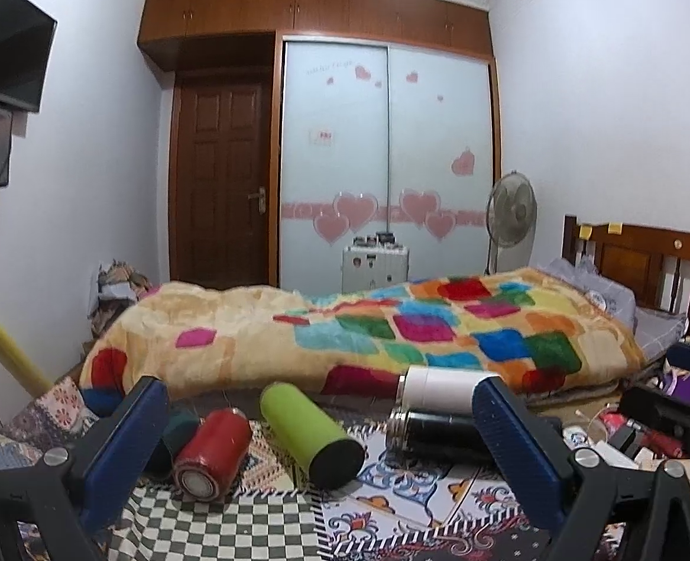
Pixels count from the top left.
Along the optical axis, the white cup at column 440, row 389 lies beyond the black cup at column 433, row 435 by 2.5 inches.
The distance between the camera and the green cup at column 310, row 438 comes out to 13.7 inches.
From the viewpoint of this photo, the spot at column 30, row 345 is 42.6 inches away.
Of the two, the red cup at column 210, row 451 and the colourful blanket at column 379, row 332, the one nearest the camera is the red cup.
From the white cup at column 440, row 389 to the red cup at column 210, row 451 it is 11.0 inches.
